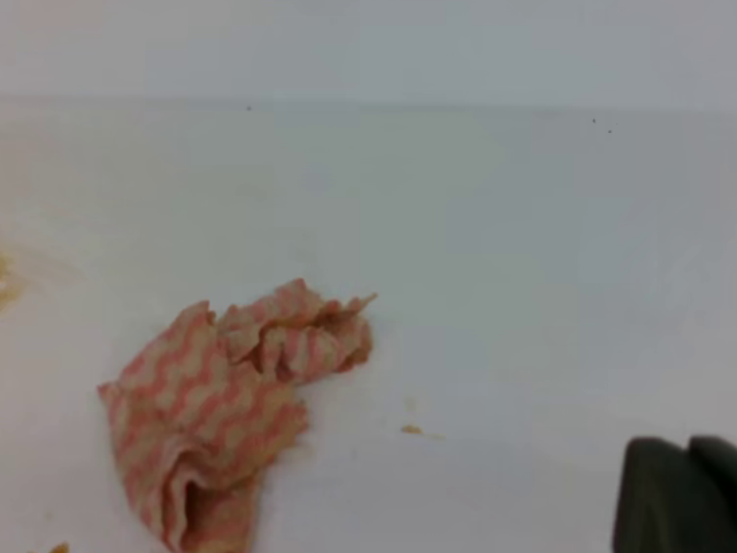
Estimate the camera's range to the rag at 219,415.
(A) 1.649 meters (B) 3.612 meters (C) 0.343 meters (D) 0.752 meters
C
Would you say the surface at 559,463 or the surface at 631,87 is farther from the camera?
(A) the surface at 631,87 (B) the surface at 559,463
A
Which has the larger distance to the camera, the surface at 247,66 or the surface at 128,265?
(A) the surface at 128,265 (B) the surface at 247,66
B
In this picture, how far from the camera is the surface at 360,355?
(A) 0.393 meters (B) 0.194 meters
A
is the surface at 18,439 closer than 0.9 meters to the camera
(A) No (B) Yes
B
